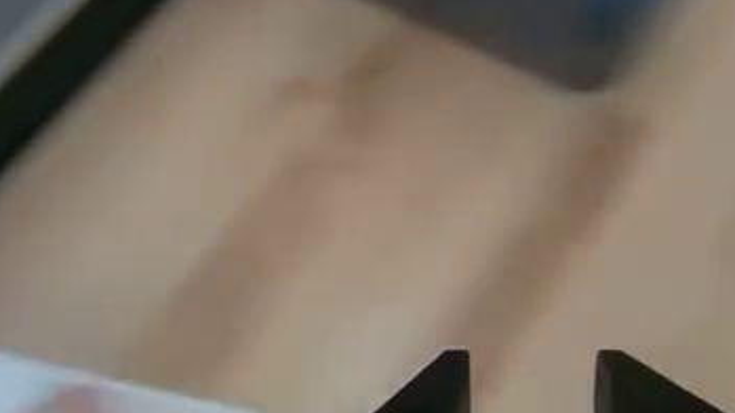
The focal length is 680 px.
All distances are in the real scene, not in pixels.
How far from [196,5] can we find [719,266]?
266 mm

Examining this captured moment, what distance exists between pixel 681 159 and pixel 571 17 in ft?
0.261

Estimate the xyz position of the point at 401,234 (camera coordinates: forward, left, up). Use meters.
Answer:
(0.287, -0.015, -0.012)

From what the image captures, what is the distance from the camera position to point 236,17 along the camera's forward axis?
33.9cm

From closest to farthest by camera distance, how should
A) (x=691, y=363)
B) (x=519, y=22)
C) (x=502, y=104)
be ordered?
(x=691, y=363)
(x=519, y=22)
(x=502, y=104)

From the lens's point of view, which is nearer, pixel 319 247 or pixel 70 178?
pixel 319 247

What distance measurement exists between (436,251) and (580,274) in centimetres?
6.0

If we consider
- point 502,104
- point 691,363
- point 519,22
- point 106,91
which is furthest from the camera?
point 106,91

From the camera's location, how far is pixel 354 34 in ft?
1.074

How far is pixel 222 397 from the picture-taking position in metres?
0.273

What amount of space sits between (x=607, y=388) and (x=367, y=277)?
193 millimetres

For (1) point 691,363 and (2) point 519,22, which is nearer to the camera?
(1) point 691,363

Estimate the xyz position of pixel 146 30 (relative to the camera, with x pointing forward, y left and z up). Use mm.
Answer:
(343, 101, 81)

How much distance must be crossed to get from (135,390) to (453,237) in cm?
13.5

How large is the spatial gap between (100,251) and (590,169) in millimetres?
210

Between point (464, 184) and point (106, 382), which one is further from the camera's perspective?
point (464, 184)

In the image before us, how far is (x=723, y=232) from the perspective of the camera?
0.878 feet

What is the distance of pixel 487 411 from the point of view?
255mm

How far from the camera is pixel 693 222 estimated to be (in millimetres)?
271

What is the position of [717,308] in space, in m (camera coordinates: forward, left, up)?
(0.256, -0.141, -0.041)

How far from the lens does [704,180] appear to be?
0.910ft

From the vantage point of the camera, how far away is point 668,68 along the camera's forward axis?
0.300 meters

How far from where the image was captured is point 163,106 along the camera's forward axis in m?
0.326
